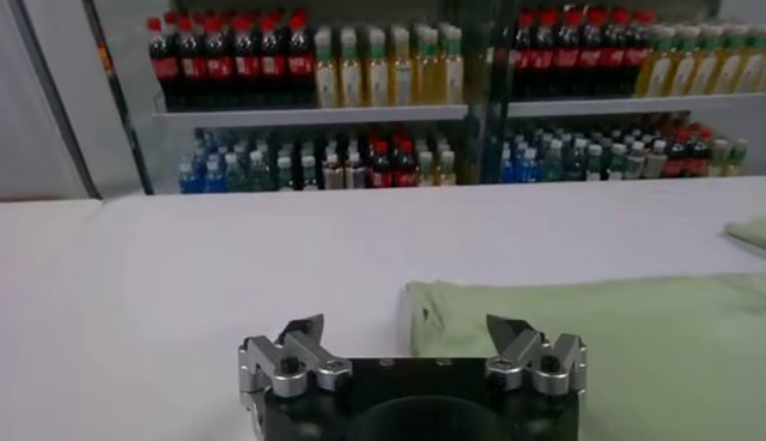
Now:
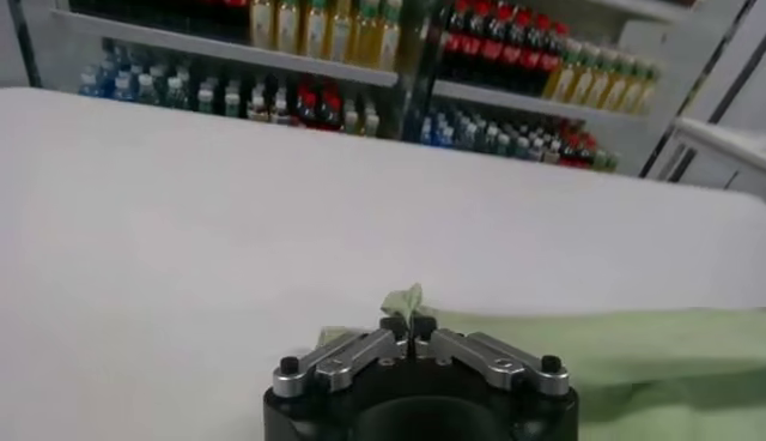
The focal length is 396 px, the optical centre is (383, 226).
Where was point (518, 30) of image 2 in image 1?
[594, 30]
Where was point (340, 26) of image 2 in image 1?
[402, 71]
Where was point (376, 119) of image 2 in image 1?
[451, 154]
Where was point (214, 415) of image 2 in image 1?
out of view
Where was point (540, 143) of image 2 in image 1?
[640, 146]
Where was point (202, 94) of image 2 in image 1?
[281, 161]
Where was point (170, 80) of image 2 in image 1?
[252, 154]
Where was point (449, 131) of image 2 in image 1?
[531, 152]
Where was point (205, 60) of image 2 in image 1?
[280, 129]
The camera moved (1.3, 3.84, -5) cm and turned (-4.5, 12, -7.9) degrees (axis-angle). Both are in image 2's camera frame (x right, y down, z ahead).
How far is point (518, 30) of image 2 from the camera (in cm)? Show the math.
In image 1: (594, 30)
Lens distortion: small
With the camera's turn undone = (594, 30) rotated by (4.5, -12, 7.9) degrees = (528, 34)
Disparity in x = 528 - 518 = 10 px
Pixels from centre = 528 - 383 = 145 px
Depth = (focal length * move right - pixels from centre * move ahead) / disparity = (396 * 1.3 - 145 * (-5)) / 10 = (514.8 - (-725)) / 10 = 1239.8 / 10 = 124.0 cm
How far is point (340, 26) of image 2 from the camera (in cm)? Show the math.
In image 1: (402, 71)
Lens distortion: small
With the camera's turn undone = (402, 71) rotated by (4.5, -12, 7.9) degrees = (342, 31)
Disparity in y = 31 - 26 = 5 px, too small to triangulate
Depth: about 111.2 cm
